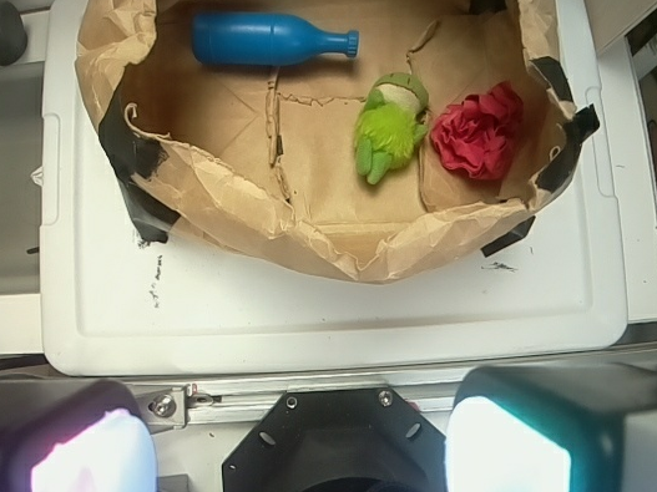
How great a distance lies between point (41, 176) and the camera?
10.89 inches

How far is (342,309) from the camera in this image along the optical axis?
281mm

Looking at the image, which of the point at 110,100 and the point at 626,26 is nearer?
the point at 110,100

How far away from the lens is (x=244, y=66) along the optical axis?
0.964 ft

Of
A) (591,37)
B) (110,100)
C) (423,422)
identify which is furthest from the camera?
(591,37)

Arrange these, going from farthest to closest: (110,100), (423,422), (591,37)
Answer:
1. (591,37)
2. (423,422)
3. (110,100)

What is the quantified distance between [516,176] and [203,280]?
21.7 centimetres

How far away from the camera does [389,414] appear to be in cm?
26.1

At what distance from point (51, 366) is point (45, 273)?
6.7cm

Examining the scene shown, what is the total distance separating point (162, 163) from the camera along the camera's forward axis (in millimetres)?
168

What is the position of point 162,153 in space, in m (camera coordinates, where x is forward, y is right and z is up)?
(0.166, -0.069, 0.039)

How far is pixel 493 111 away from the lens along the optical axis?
256 mm

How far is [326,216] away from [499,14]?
18.2cm

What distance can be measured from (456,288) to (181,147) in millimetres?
206

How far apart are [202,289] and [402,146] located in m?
0.16

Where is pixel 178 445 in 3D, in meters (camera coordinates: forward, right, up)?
(0.263, -0.100, -0.136)

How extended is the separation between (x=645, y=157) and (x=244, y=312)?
32.2cm

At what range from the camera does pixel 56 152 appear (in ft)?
0.90

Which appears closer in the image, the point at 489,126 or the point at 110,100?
the point at 110,100

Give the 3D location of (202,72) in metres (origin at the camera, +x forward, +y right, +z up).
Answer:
(0.291, -0.090, 0.126)

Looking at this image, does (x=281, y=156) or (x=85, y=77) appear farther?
(x=281, y=156)

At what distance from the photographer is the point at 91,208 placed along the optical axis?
0.27m

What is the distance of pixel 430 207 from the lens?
0.29 m
